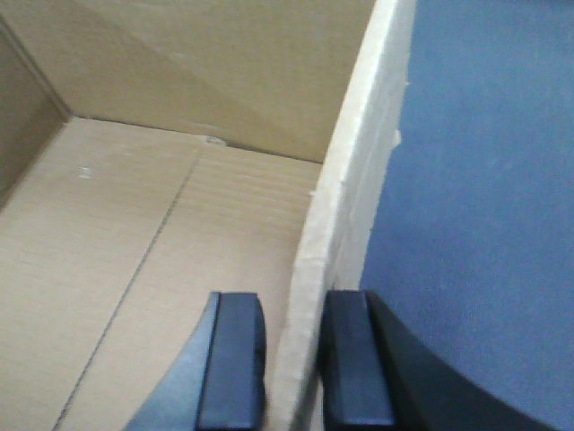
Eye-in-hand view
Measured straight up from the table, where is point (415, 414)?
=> Around 29.2 centimetres
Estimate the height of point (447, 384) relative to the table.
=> Around 28.6 centimetres
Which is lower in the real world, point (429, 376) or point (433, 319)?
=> Point (433, 319)
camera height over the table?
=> Around 36.4 centimetres
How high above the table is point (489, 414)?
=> Around 29.2 centimetres
